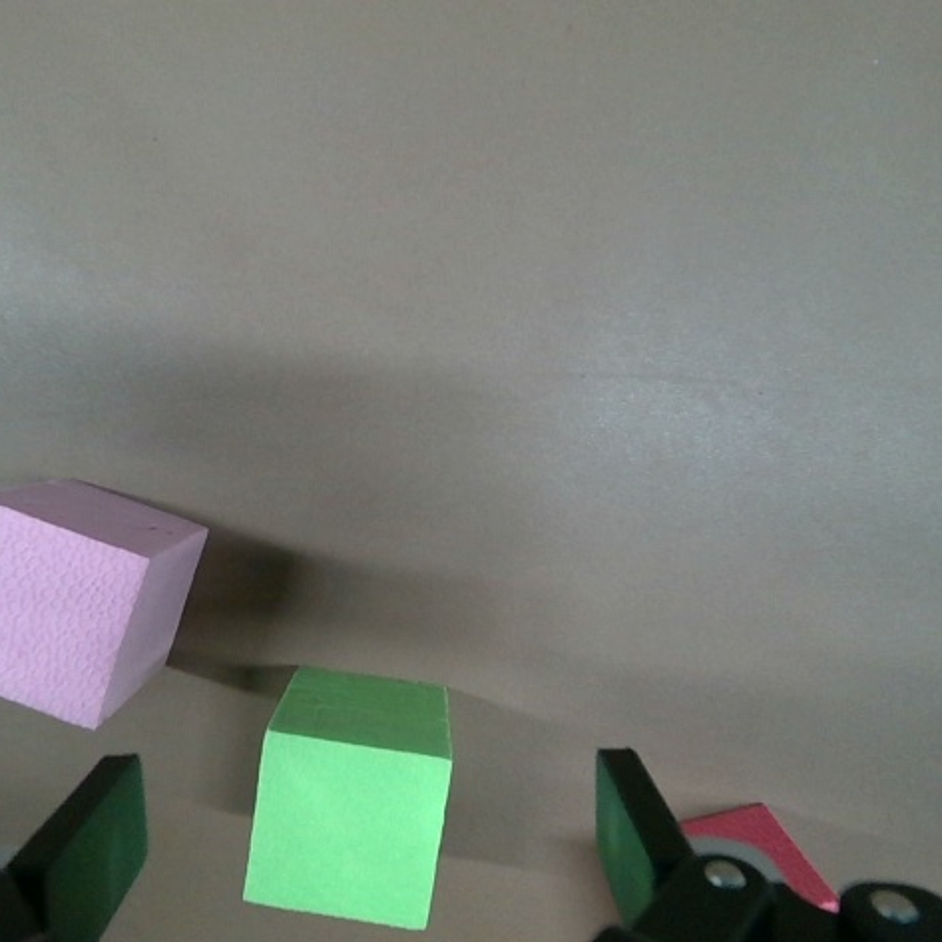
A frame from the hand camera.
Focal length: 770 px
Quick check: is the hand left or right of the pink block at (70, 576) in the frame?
Right

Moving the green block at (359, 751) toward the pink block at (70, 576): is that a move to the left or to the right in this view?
Left

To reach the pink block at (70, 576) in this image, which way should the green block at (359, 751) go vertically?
Up

